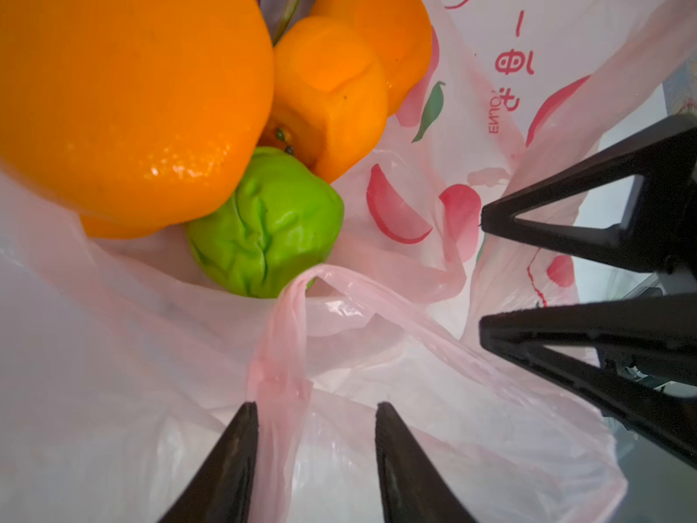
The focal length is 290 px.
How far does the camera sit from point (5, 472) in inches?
4.43

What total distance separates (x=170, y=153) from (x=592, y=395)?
0.488ft

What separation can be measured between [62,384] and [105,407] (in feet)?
0.069

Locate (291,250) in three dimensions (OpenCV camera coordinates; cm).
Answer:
(-2.3, -0.4, 11.5)

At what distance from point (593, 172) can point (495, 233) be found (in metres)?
0.046

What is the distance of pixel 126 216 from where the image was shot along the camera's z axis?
6.7cm

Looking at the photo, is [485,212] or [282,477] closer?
[282,477]

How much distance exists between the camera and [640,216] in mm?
147

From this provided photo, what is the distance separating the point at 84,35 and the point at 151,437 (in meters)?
0.161

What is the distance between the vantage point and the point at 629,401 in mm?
105

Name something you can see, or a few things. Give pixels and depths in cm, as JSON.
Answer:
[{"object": "green fruit", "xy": [266, 221], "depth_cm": 11.0}]

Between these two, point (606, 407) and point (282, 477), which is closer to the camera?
point (282, 477)

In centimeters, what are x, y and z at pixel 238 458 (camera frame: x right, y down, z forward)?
(-2.7, 4.5, 7.0)

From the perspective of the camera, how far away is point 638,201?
5.66 inches

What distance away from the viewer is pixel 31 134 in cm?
5.0

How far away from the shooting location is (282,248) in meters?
0.113

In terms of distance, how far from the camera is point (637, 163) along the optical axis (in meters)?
0.134

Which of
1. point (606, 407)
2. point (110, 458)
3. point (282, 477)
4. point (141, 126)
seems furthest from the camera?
point (110, 458)
